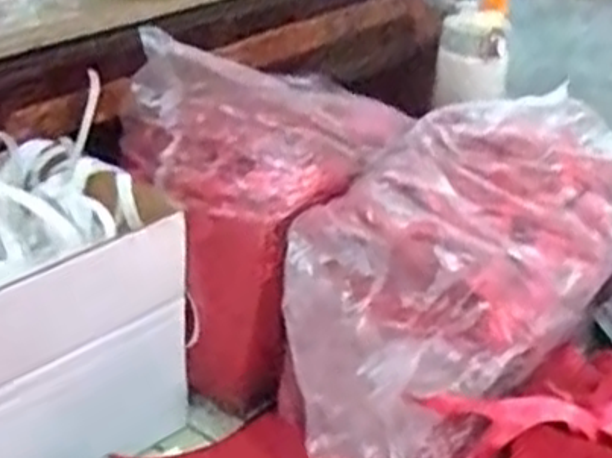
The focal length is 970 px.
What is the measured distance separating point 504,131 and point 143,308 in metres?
0.300

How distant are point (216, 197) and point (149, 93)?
87 millimetres

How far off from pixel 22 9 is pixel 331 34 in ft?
0.987

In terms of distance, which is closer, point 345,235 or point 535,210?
point 345,235

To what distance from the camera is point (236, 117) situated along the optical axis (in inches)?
25.25

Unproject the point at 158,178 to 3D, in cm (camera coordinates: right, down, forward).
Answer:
(-10.1, -3.5, 66.6)

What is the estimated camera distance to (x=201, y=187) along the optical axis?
0.660m

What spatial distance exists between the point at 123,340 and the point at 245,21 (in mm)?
311

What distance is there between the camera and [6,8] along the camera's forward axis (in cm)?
69.6

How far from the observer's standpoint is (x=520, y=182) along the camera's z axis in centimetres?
67.3

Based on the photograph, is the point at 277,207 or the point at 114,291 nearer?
the point at 114,291

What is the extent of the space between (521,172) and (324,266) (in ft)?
0.571

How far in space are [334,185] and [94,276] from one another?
202 mm

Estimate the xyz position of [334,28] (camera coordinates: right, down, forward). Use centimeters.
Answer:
(2.6, -18.3, 89.6)

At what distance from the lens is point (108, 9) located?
2.395 ft

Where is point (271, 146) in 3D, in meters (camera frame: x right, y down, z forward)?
(-0.023, -0.055, 0.653)

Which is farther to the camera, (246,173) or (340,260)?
(246,173)

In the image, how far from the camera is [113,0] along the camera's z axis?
2.380 feet

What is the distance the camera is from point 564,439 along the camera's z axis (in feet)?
1.661

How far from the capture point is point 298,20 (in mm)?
843

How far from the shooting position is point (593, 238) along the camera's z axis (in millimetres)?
633
